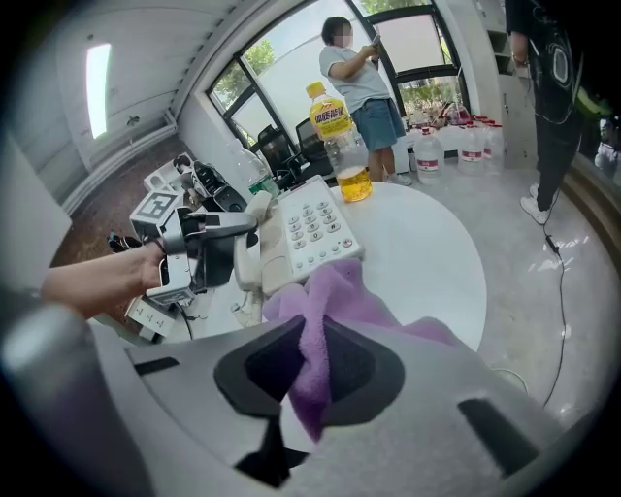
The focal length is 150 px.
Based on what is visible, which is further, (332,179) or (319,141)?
(332,179)

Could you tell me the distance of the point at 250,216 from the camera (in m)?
0.21

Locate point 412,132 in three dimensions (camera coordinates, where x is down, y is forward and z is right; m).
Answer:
(-1.294, 1.251, 1.166)

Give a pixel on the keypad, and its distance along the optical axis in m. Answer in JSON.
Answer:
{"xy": [310, 233], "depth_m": 0.223}

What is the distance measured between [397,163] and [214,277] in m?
1.88

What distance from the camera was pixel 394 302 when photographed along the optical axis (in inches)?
5.33

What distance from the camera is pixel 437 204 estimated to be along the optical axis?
188 millimetres

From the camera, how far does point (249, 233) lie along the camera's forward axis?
22.8 cm

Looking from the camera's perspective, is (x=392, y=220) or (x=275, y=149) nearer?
(x=392, y=220)

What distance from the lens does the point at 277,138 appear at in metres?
1.79

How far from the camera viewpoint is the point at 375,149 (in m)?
1.00

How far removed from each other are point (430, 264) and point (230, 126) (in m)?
3.38

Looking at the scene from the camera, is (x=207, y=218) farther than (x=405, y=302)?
Yes

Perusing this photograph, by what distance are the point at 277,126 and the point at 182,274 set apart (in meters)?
2.63

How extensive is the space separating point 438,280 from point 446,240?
60 mm

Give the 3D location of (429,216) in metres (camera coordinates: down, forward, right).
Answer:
(-0.040, 0.182, 0.174)

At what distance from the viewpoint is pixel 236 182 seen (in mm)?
2738

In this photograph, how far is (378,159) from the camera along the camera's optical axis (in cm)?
111.8
